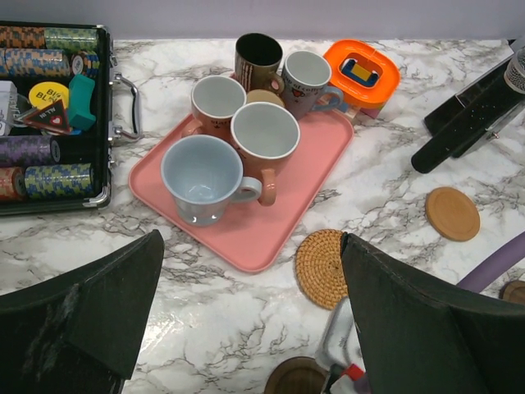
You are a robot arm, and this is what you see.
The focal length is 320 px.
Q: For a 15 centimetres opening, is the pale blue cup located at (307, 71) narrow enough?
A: yes
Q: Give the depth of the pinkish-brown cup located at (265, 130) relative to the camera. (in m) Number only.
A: 0.40
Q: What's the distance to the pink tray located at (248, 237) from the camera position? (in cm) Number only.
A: 42
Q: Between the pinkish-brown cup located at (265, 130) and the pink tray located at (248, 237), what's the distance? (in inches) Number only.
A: 5
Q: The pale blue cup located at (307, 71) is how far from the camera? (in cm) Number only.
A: 47
